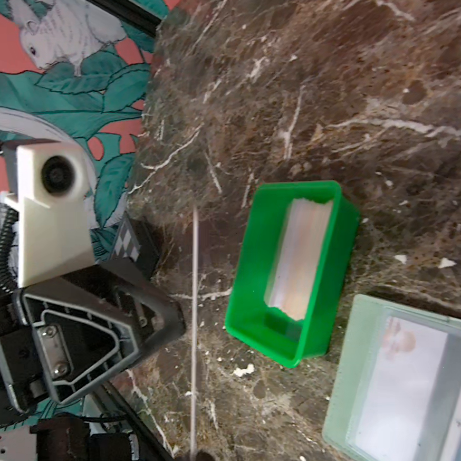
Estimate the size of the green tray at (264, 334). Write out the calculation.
Actual size ≈ 13.3 cm
Opposite edges: (270, 357), (313, 182)
Size in pixels = √((313 − 270)² + (357 − 182)²) = 180 px
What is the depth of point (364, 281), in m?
0.268
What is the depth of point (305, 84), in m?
0.355
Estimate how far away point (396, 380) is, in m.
0.227
